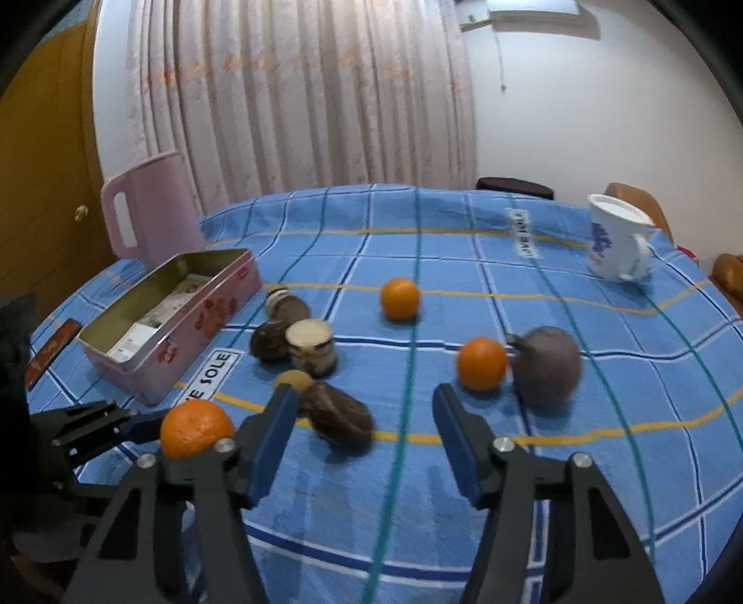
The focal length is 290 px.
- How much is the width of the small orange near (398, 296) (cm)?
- About 3.2 cm.
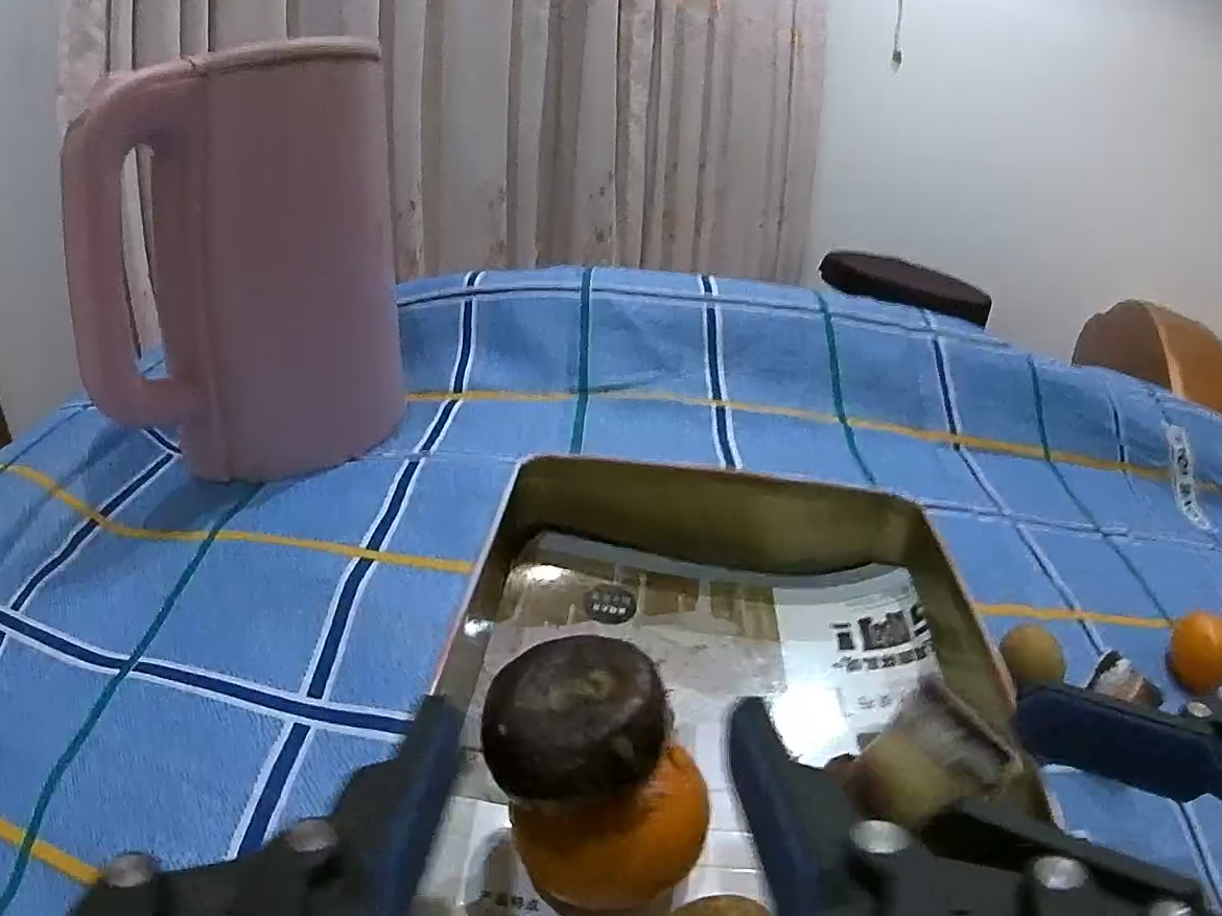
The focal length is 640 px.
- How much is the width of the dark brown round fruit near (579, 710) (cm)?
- About 3.4 cm.
